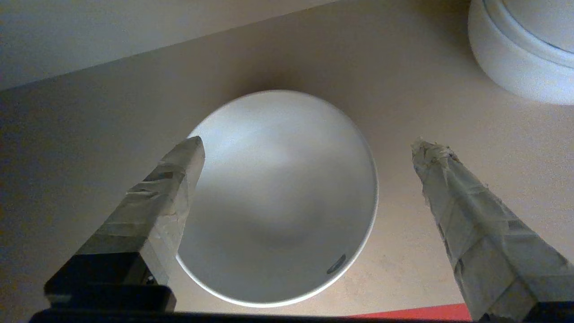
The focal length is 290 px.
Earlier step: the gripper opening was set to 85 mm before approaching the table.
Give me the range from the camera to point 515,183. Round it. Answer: It's about 7 inches away.
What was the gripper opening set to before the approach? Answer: 85 mm
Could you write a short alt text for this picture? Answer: A robot gripper with two tape-wrapped fingers hovers over a round white bowl on a plain surface.
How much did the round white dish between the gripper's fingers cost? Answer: I can't tell its price from a photo.
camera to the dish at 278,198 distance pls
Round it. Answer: Estimated at 8 inches.
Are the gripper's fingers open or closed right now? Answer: Open, spread apart
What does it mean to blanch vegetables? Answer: Boil briefly, then cool in ice water
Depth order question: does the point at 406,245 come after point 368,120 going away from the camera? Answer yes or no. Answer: No.
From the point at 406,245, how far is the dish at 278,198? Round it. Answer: About 4 inches apart.
